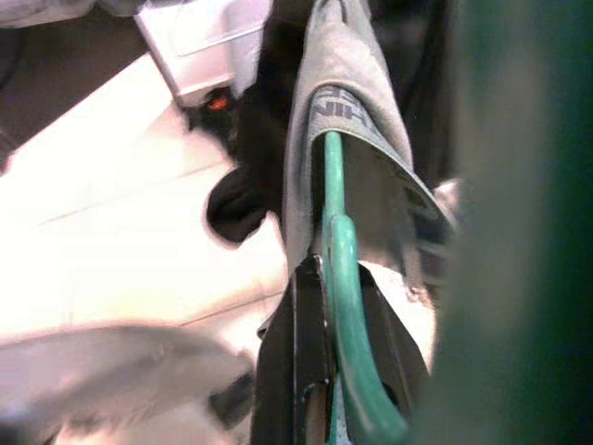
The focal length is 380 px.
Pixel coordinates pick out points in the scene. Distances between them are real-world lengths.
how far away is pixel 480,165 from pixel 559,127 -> ~20 mm
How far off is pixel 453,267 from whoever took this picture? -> ~98 mm
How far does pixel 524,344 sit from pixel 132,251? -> ~1012 mm
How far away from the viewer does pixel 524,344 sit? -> ~68 mm
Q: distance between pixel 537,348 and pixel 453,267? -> ~33 mm
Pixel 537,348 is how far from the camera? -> ~66 mm
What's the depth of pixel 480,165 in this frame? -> ~103 mm
